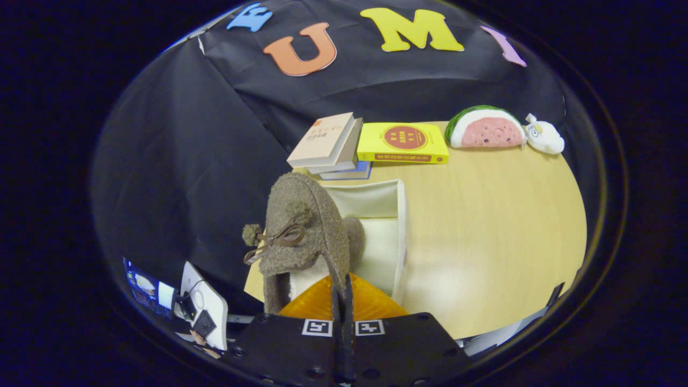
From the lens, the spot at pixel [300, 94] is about 67 cm away.
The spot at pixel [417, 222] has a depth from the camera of 38 cm.
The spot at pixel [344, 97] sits 67 cm from the camera.
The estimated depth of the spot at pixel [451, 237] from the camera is 32 cm.
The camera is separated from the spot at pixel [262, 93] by 65 cm.
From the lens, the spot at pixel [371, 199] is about 33 cm away.
